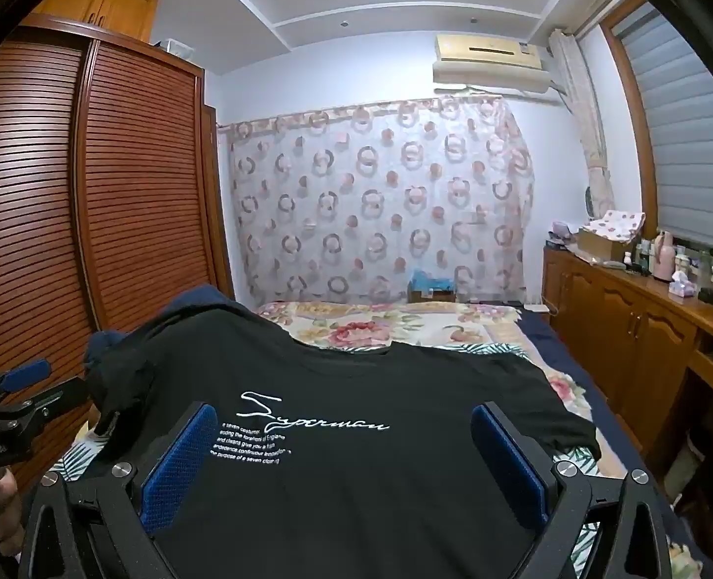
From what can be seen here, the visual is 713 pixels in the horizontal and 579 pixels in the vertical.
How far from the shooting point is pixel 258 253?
229.3 cm

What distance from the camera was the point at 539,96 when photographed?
64.63 inches

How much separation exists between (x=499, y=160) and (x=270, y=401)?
2098 mm

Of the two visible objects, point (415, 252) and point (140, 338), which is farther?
point (415, 252)

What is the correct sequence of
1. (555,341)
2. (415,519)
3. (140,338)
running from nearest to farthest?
(415,519), (140,338), (555,341)

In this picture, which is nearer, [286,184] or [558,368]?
[558,368]

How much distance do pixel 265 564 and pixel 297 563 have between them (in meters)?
0.03

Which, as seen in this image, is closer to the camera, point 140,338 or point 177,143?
point 140,338

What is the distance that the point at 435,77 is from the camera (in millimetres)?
1695

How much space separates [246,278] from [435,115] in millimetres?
1872

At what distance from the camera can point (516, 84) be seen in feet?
5.25

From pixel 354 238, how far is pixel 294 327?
100.2cm

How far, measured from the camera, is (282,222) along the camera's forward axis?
220.5 centimetres

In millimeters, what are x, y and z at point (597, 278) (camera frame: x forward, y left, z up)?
(1265, -1263, 97)

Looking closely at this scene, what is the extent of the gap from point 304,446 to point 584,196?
2.41m

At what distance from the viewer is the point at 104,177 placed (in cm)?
70.0

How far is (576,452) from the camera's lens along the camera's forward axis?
22.4cm

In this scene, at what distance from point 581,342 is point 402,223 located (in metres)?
1.39

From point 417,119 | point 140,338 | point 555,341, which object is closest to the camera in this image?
point 140,338

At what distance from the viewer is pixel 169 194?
104.7 centimetres

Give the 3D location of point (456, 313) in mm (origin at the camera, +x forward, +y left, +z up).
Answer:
(1414, -472, -105)

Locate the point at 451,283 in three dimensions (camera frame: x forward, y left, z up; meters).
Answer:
(2.006, -0.631, 0.051)

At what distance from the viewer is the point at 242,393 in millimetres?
370
